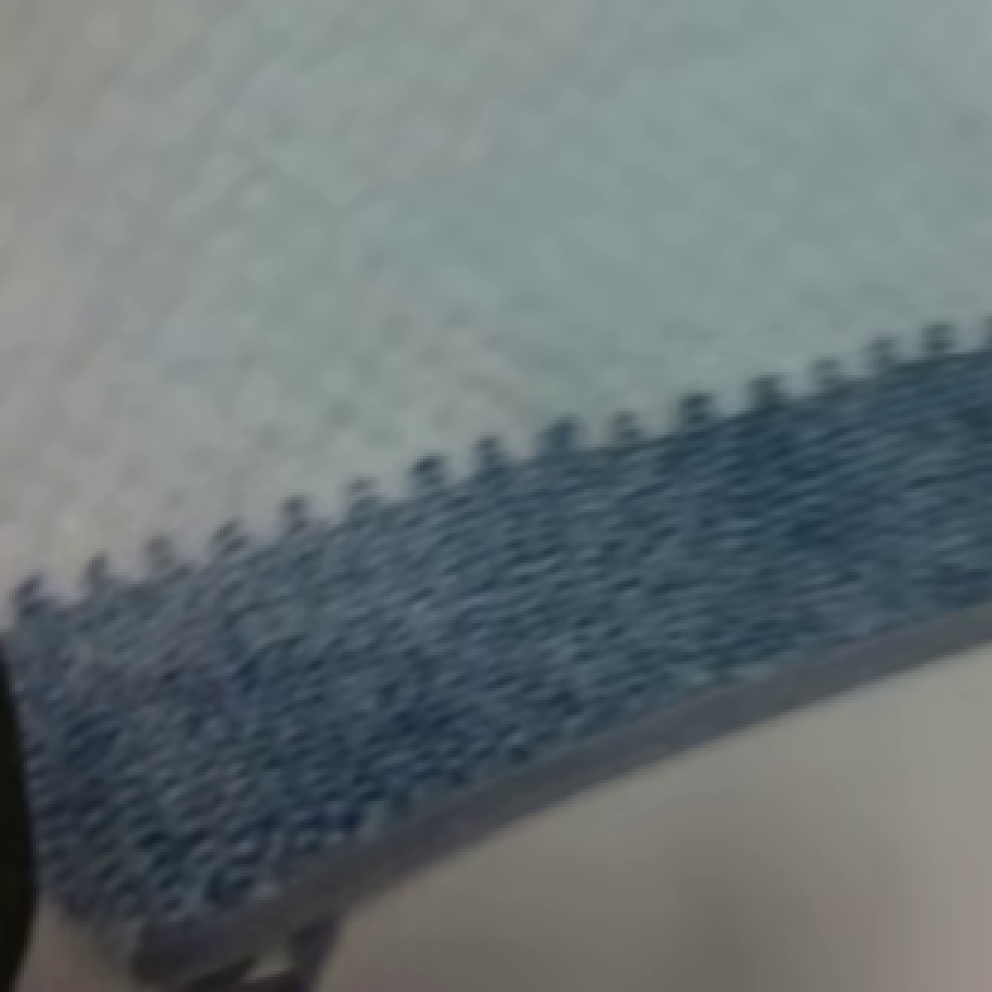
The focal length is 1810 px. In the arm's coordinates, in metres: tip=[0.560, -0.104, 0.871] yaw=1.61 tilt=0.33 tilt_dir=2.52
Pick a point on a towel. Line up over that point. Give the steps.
Towel: pixel (624, 159)
Spot straight below the gripper: (501, 405)
Offset right in the image ≈ 0.015 m
Offset up in the image ≈ 0.030 m
Image right, in the arm's axes = (cos(yaw), sin(yaw)) = (cos(1.61), sin(1.61)) = (-0.039, 0.999)
Image up, in the arm's axes = (-sin(yaw), cos(yaw)) = (-0.999, -0.039)
Move = offset right × image right + offset up × image up = 0.015 × (-0.039, 0.999) + 0.030 × (-0.999, -0.039) = (-0.031, 0.014) m
New position = tip + move = (0.560, -0.104) + (-0.031, 0.014) = (0.529, -0.090) m
Length of the move = √((-0.031)² + 0.014²) = 0.034 m
Lined up already (within 0.02 m)? 0.034 ≥ 0.02, so no
